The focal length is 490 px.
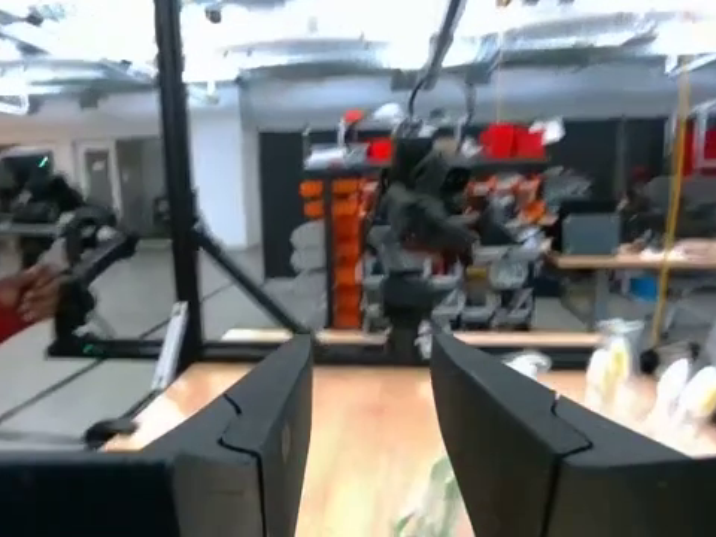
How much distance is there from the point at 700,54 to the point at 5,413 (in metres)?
6.05

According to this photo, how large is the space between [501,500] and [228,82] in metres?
5.42

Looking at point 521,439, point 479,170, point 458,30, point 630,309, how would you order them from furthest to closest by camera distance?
point 458,30, point 630,309, point 479,170, point 521,439

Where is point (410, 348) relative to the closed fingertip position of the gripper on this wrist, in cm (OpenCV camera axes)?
(8.1, 11.0, 67.8)

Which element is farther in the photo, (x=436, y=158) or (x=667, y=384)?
(x=436, y=158)

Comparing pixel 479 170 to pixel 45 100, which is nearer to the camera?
pixel 479 170

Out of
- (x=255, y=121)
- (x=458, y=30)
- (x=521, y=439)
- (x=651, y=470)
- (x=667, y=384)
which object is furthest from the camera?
(x=255, y=121)

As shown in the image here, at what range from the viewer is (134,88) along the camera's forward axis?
4.63 metres

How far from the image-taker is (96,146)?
4668 mm

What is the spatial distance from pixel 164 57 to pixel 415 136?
41.4 centimetres

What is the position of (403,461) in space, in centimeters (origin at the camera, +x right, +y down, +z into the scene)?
(4.8, 20.7, 52.1)

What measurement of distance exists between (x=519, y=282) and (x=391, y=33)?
3204 millimetres

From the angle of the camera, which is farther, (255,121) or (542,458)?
(255,121)

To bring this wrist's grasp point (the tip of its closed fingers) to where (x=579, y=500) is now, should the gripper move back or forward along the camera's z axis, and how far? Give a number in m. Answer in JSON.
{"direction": "back", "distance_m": 0.053}

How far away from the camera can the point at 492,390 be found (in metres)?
0.08

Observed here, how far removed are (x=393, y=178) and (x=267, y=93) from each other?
467.4 centimetres

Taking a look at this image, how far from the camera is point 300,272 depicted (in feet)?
10.21

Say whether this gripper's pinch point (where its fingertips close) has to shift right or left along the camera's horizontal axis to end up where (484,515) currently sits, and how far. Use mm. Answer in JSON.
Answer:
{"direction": "right", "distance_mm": 18}

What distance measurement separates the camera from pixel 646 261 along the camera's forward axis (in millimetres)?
2225

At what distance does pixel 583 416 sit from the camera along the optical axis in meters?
0.07

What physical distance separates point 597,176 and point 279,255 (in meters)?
2.70

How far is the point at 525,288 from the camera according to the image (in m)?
2.49

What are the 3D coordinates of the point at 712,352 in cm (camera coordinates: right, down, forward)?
(23.9, 5.7, 34.0)

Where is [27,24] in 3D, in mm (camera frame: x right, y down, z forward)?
(-2781, -2055, 3856)

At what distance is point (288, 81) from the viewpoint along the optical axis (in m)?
4.93

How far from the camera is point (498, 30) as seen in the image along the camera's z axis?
4552 mm

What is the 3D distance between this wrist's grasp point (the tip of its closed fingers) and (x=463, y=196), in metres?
0.57
